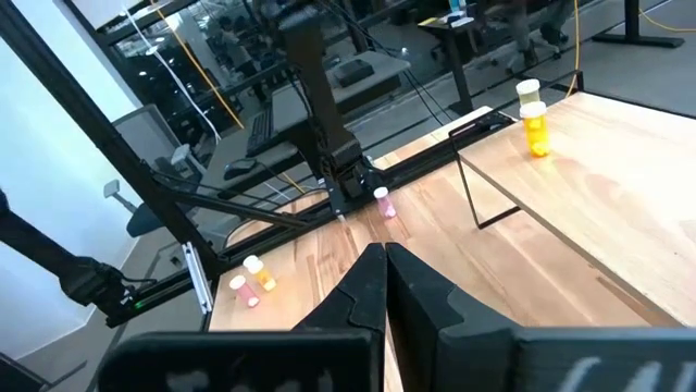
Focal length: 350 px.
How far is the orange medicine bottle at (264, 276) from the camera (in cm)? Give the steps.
Actual size ~ 7.7 cm
Edge pixels: (247, 257), (274, 287)
Size in pixels = sqrt((274 - 247)**2 + (287 - 257)**2) = 40 px
Distance = focal length * actual size / size in pixels = 350 * 7.7 / 40 = 67.4 cm
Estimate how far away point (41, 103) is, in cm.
259.2
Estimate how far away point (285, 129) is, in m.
1.075
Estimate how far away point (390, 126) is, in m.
3.316
